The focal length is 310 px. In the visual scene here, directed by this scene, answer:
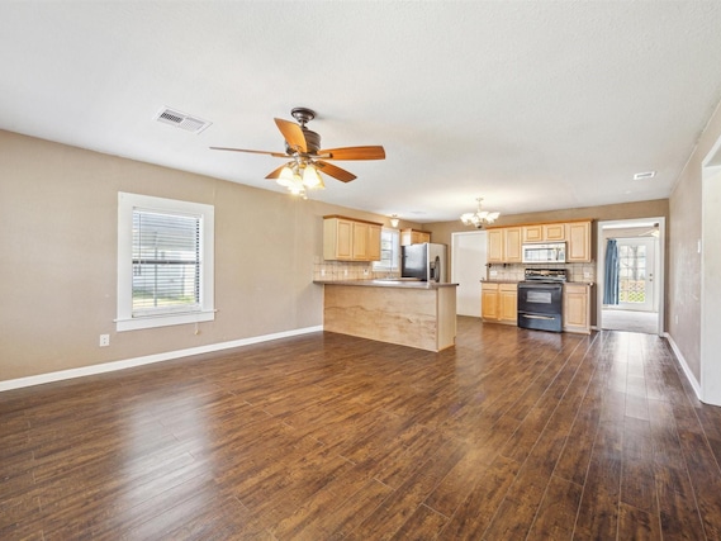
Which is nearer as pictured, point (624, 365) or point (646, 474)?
point (646, 474)

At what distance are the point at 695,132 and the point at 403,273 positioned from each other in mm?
5712

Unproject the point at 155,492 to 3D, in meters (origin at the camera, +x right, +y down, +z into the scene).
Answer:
(-1.07, 1.16, 1.66)

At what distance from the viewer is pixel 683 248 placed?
382 cm

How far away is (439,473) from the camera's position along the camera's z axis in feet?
5.88

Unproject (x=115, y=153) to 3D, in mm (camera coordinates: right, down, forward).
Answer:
(-2785, -1332, 3629)

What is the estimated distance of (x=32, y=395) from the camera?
9.59 ft

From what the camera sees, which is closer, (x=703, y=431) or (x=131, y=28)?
(x=131, y=28)

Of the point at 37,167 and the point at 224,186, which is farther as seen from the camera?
the point at 224,186

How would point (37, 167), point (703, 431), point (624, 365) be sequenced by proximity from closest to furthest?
point (703, 431) → point (37, 167) → point (624, 365)

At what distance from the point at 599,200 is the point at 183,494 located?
7086 mm

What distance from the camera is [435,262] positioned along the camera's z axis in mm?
7777

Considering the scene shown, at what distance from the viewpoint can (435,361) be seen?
13.0 feet

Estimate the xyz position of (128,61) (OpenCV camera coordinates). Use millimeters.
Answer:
(-1462, -1322, 2007)

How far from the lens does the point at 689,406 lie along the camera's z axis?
2649 mm

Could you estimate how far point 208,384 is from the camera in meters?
3.21

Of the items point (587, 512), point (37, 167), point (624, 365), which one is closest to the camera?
point (587, 512)

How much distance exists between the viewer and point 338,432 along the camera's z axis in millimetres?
2253

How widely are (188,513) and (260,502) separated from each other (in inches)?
12.9

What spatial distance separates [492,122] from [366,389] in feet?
8.90

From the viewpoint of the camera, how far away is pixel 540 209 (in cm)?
656

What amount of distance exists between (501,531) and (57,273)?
441cm

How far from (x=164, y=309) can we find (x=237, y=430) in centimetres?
251
